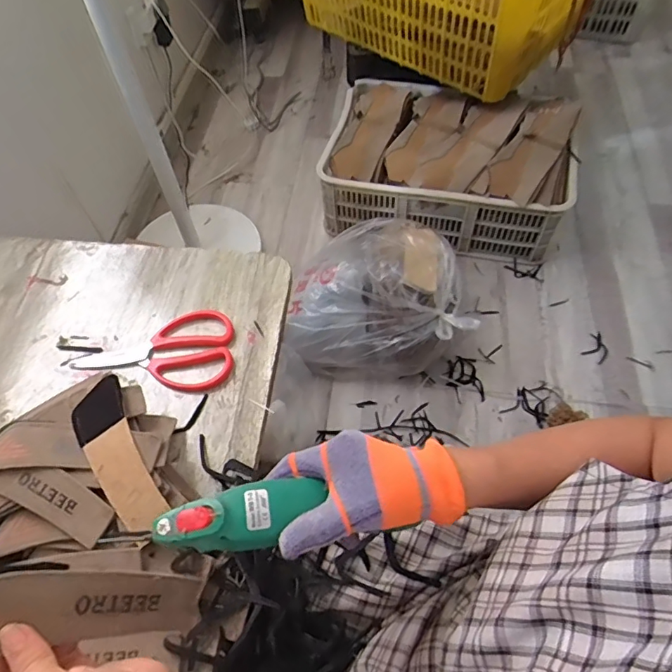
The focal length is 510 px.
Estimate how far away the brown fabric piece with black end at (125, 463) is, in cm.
47.3
